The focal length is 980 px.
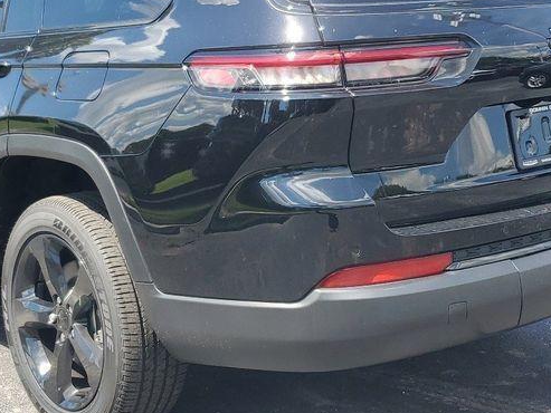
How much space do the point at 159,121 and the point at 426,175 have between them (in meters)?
0.75

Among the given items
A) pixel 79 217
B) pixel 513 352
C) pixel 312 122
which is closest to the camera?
pixel 312 122

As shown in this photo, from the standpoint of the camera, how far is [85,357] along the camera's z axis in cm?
317

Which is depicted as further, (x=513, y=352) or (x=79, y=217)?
(x=513, y=352)

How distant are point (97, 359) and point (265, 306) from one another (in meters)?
0.73

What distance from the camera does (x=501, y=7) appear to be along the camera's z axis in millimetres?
2852

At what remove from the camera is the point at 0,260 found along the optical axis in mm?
3622

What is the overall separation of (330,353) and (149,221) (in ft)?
2.08

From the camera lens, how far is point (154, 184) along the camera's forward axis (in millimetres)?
2765

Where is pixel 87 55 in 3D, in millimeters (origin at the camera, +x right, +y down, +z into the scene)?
(-594, -478, 3031)

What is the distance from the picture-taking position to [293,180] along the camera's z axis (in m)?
2.56

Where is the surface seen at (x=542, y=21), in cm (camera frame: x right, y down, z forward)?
(79, -55, 294)

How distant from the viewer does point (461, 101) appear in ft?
8.83

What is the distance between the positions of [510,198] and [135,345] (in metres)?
1.18

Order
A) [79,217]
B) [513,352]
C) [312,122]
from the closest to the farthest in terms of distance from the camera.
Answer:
[312,122] → [79,217] → [513,352]

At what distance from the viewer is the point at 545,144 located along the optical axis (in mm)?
2963

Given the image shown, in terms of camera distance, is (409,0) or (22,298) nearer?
(409,0)

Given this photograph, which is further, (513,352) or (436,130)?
(513,352)

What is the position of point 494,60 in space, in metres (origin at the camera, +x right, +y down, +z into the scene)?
(0.61, -0.41, 2.76)

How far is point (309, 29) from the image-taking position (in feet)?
8.39

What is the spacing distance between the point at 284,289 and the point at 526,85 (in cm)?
93

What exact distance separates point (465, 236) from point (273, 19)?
80 cm

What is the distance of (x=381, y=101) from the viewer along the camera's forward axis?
2564 mm
